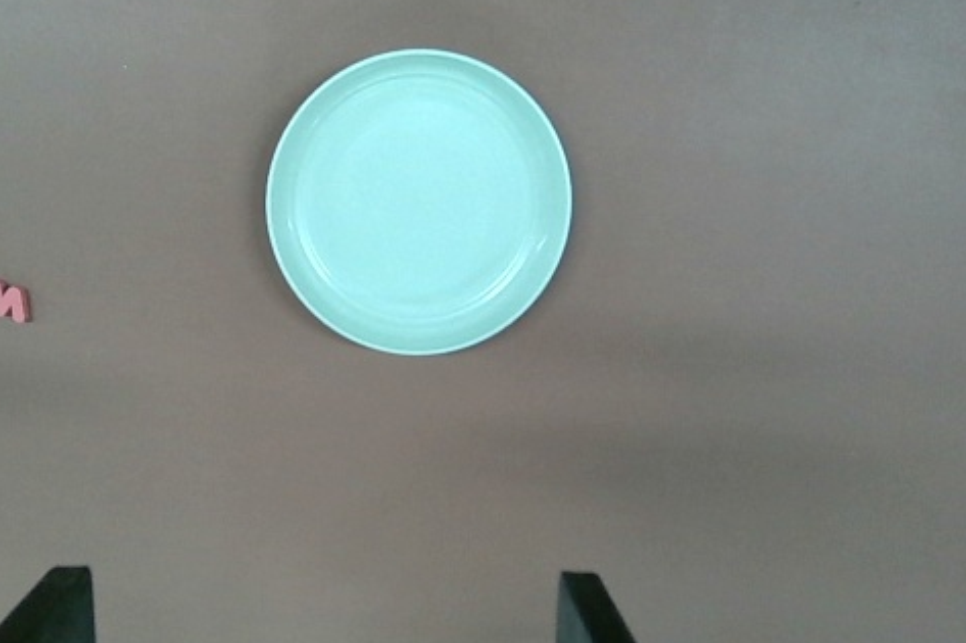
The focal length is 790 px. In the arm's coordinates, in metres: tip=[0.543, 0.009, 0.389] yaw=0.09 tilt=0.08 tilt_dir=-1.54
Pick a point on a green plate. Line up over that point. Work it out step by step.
Green plate: pixel (419, 203)
Going straight down, the gripper lands at: (366, 279)
Offset right in the image ≈ 0.038 m
Offset up in the image ≈ 0.052 m
Image right, in the arm's axes = (cos(yaw), sin(yaw)) = (cos(0.09), sin(0.09)) = (0.996, 0.090)
Image up, in the arm's axes = (-sin(yaw), cos(yaw)) = (-0.090, 0.996)
Move = offset right * image right + offset up * image up = 0.038 * (0.996, 0.090) + 0.052 * (-0.090, 0.996) = (0.033, 0.055) m
Target = tip + move = (0.543, 0.009) + (0.033, 0.055) = (0.576, 0.064) m
Length of the move = sqrt(0.033^2 + 0.055^2) = 0.064 m
Lined up already (within 0.02 m)? 0.064 >= 0.02, so no
